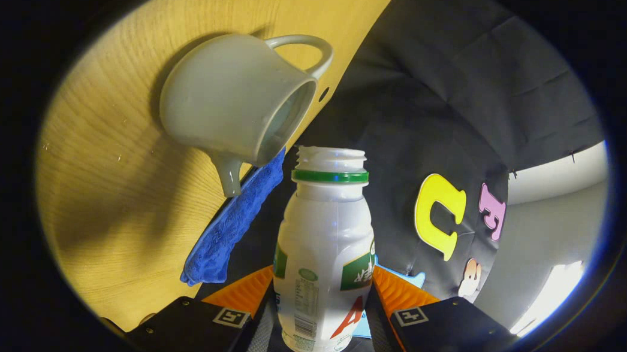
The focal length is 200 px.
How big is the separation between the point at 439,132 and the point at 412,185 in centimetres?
28.7

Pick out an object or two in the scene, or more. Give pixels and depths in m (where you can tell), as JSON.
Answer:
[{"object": "white teapot", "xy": [232, 103]}, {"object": "blue cloth", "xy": [235, 220], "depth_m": 0.336}, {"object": "white water bottle", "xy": [325, 244]}, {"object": "wooden table", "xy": [115, 202]}]

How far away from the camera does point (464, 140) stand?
0.621m

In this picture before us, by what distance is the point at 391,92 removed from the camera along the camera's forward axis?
1.964 feet

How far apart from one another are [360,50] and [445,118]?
0.454 metres

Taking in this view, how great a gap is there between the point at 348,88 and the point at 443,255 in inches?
30.74

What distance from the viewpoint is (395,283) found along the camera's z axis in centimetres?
9.2

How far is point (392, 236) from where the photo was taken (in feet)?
1.670

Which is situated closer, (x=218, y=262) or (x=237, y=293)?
(x=237, y=293)

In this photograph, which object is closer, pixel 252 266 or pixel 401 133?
pixel 252 266

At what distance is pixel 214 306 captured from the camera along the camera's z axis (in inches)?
2.35

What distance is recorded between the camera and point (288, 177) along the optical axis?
0.530 metres

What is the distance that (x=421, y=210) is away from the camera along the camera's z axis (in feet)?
1.818

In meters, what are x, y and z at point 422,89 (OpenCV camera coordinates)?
(0.421, -0.392, 0.590)

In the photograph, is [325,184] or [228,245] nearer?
[325,184]

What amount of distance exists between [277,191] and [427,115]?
63.0 cm

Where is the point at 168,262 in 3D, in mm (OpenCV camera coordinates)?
(-203, 131, 180)

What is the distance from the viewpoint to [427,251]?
20.50 inches
